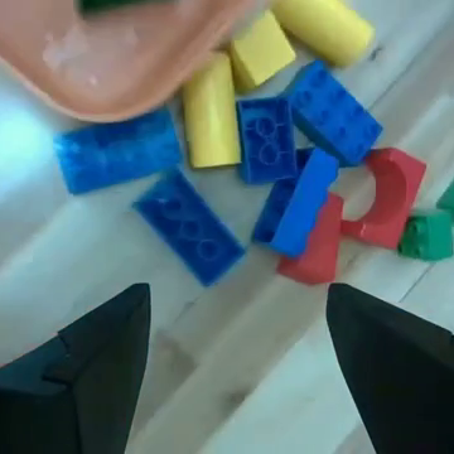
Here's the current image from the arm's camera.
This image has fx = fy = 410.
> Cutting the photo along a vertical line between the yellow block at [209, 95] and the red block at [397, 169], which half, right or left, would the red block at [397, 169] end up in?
right
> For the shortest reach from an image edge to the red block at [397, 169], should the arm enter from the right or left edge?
right
